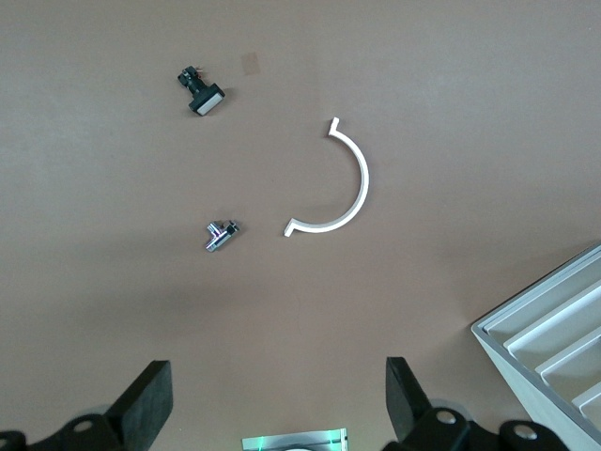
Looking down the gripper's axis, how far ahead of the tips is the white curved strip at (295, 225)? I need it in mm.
418 millimeters

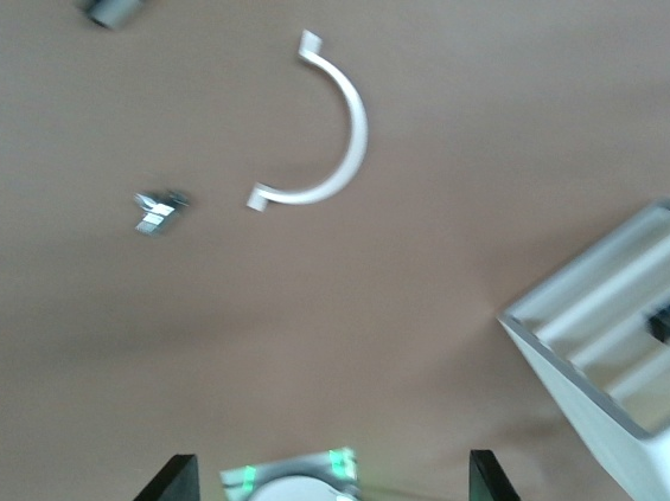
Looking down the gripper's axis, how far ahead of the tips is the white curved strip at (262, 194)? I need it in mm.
379 millimeters

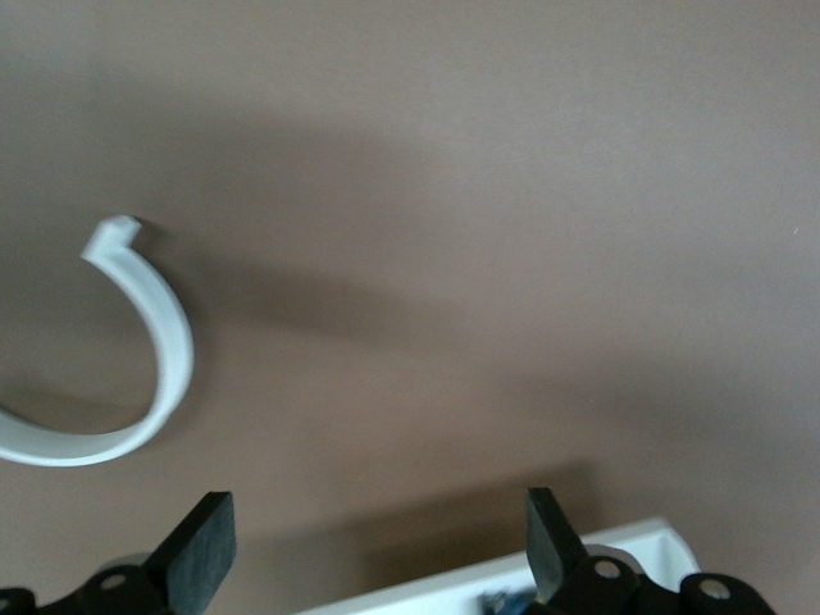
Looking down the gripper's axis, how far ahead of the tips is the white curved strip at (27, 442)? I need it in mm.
156 millimeters

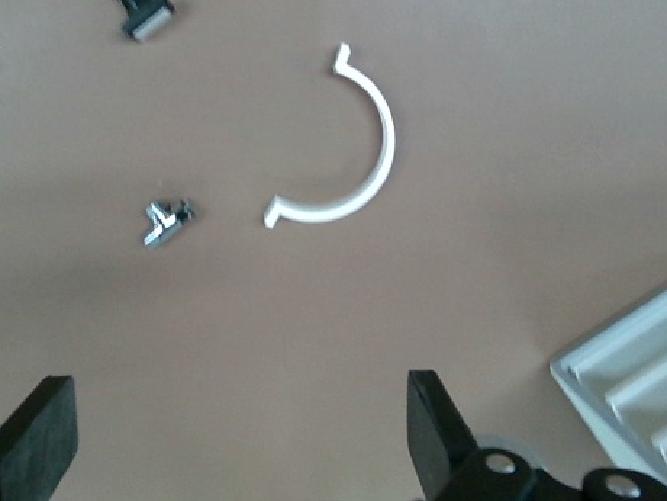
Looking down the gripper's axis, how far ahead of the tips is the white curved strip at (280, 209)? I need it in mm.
418 millimeters

